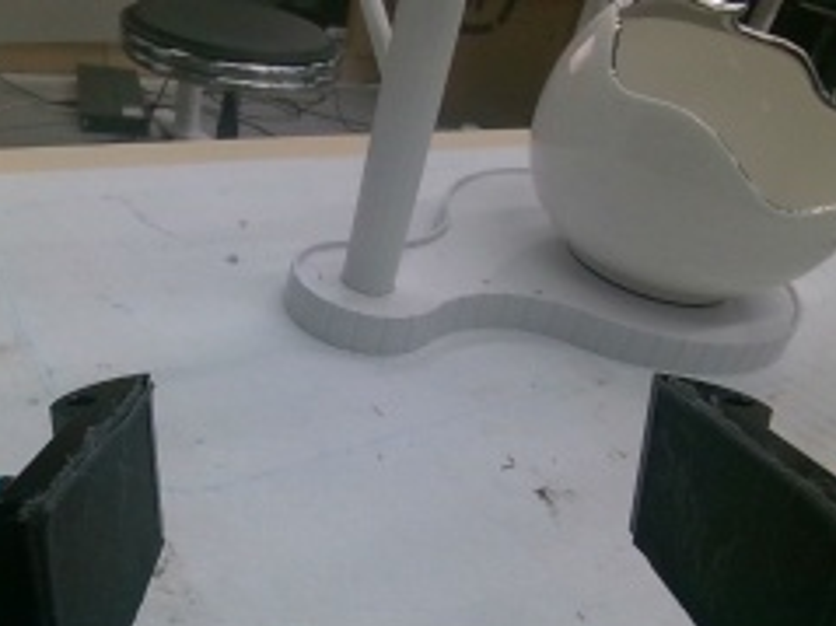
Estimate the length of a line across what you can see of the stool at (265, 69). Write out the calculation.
Real size ≈ 25.6 cm
Opposite edges: (152, 69), (334, 69)
Size in the image = 334 - 152 = 182 px
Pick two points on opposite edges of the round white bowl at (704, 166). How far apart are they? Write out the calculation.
Real size ≈ 12.3 cm
Opposite edges: (560, 64), (825, 253)
Size in the image = sqrt((825 - 560)^2 + (253 - 64)^2) = 325 px
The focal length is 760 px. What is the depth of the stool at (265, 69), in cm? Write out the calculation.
Distance = focal length * real size / size in the image = 760 * 25.6 / 182 = 106.9 cm
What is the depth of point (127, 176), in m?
0.351
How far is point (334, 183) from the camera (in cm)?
38.9
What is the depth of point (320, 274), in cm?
28.2
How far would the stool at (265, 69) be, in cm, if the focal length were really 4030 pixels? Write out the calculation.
Distance = focal length * real size / size in the image = 4030 * 25.6 / 182 = 566.9 cm
